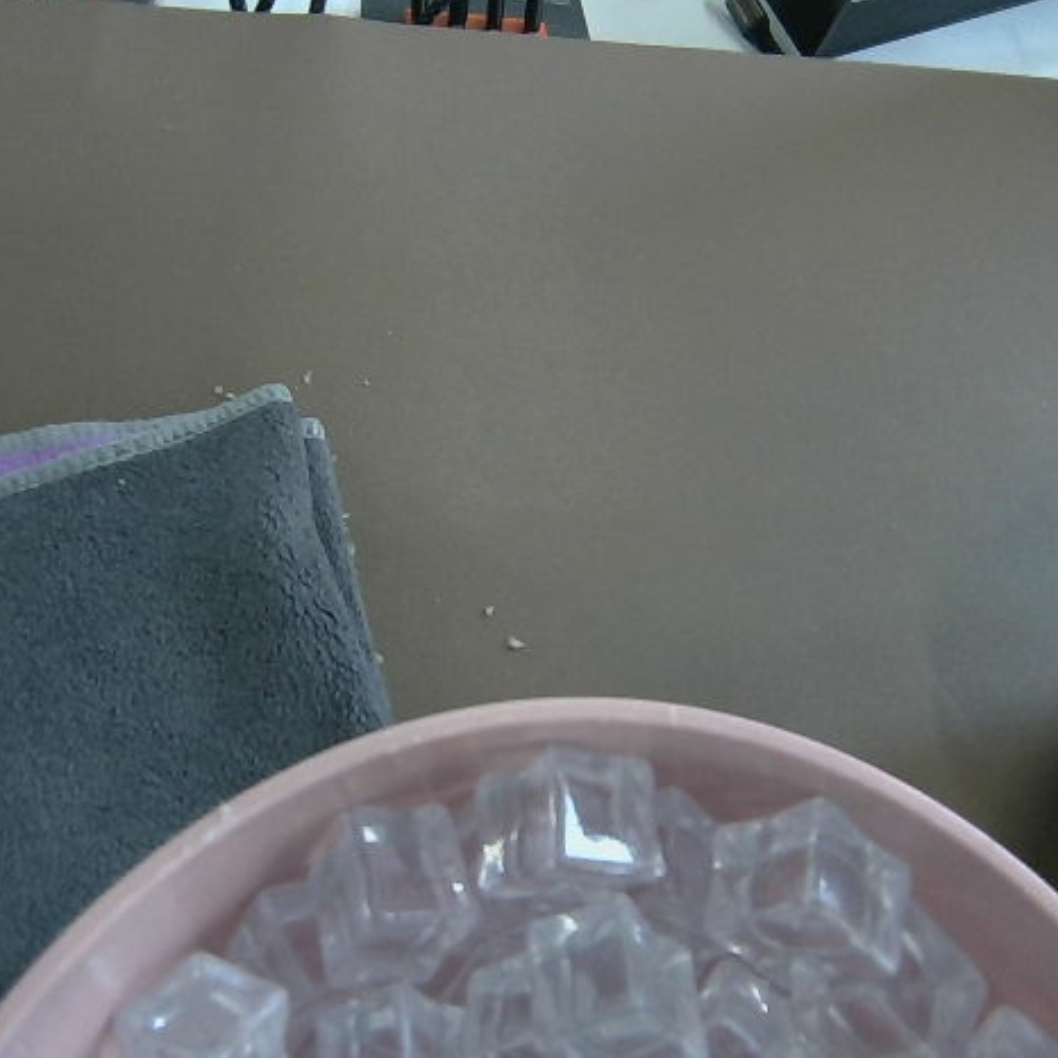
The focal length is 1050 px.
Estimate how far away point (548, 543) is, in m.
0.272
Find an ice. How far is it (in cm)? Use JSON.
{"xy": [212, 1011], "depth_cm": 16.9}
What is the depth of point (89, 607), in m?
0.242
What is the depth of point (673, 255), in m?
0.306
